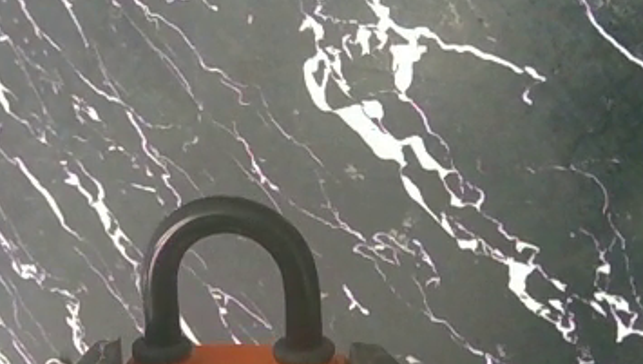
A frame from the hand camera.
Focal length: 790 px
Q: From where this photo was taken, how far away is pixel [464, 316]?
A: 30.5 centimeters.
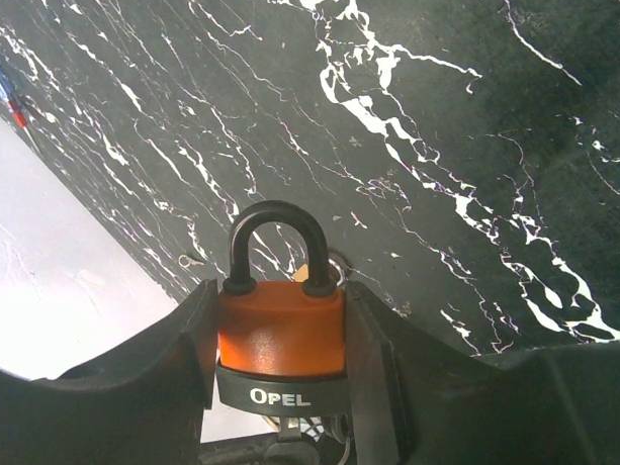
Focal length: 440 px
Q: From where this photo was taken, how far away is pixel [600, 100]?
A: 17.6 centimeters.
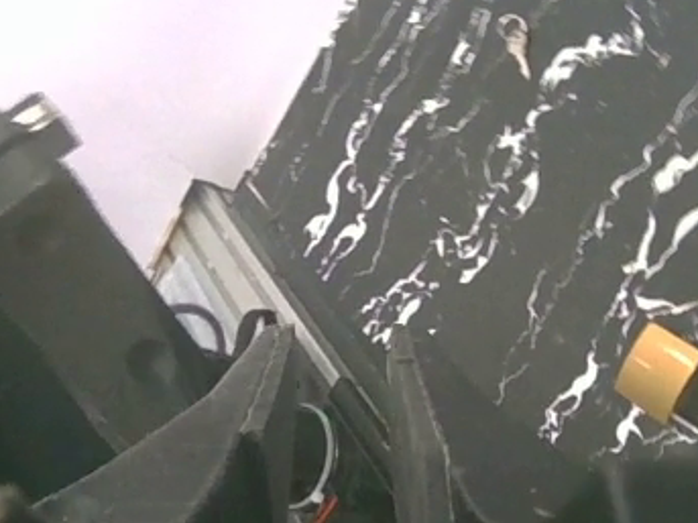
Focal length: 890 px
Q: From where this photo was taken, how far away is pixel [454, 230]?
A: 53.5 centimeters.
